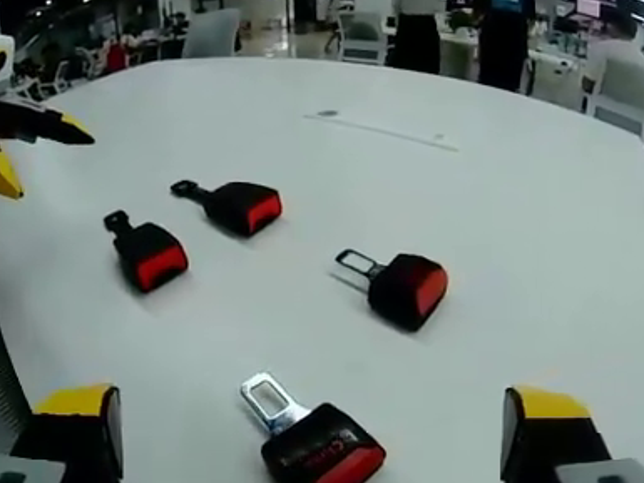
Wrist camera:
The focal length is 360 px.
- Please tell me the depth of the surface at (x=230, y=124) as seen from the camera.
- ~61.2 cm
- How far is the surface at (x=579, y=234) from where the picture was taken?
- ~33.2 cm
- Can you tell how far the surface at (x=455, y=147) is from the camera?
- ~51.6 cm
